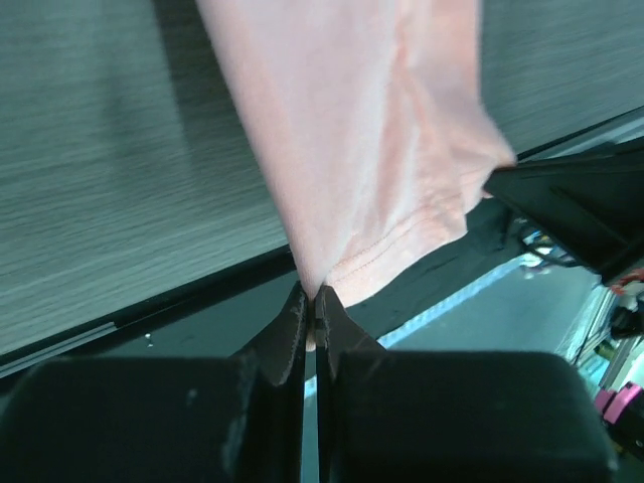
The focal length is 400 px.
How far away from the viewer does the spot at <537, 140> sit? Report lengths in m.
0.356 metres
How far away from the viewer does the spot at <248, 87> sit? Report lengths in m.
0.163 metres
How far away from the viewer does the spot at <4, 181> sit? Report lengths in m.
0.144 metres
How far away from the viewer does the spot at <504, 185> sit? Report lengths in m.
0.234 metres
